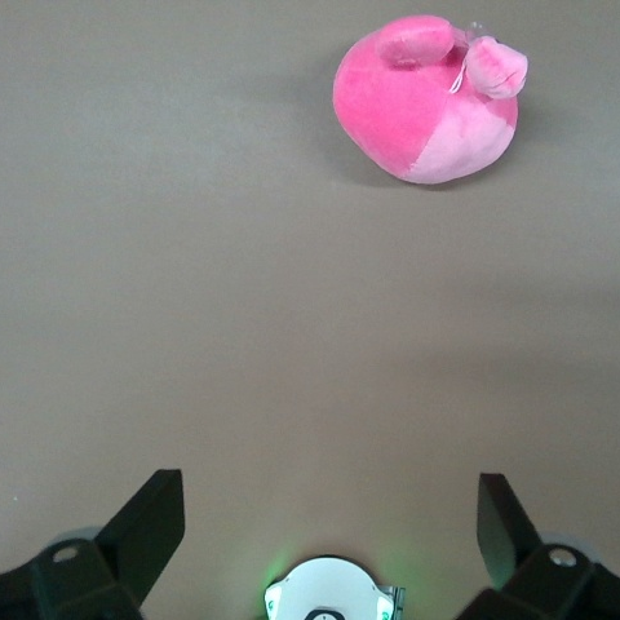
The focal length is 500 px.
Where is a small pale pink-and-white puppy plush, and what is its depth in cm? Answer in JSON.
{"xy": [426, 89], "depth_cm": 42.7}
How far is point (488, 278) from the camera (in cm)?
59.4
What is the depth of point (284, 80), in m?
0.552
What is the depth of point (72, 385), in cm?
65.0
